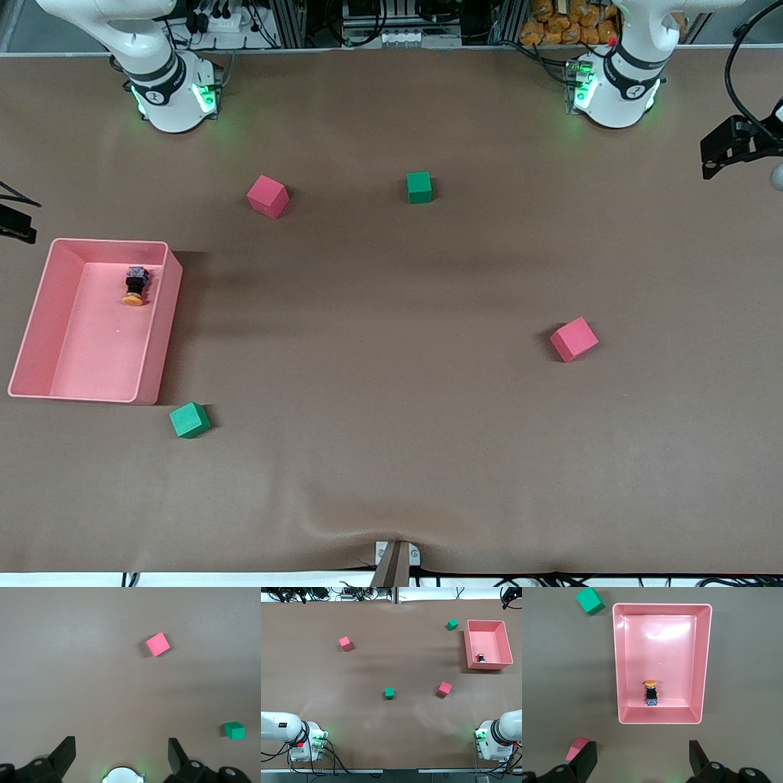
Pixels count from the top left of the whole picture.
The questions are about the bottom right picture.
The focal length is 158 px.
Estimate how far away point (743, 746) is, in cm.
60.3
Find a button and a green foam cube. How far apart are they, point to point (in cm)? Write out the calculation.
Button: at (650, 693), depth ≈ 51.1 cm
Green foam cube: at (590, 599), depth ≈ 41.7 cm
Gap across the image ≈ 29.8 cm
Depth gap = 51.1 − 41.7 = 9.4 cm
Total distance = √(gap across the image² + depth gap²) = √(29.8² + 9.4²) = 31.2 cm
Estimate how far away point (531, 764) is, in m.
0.619
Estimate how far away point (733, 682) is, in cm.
53.3
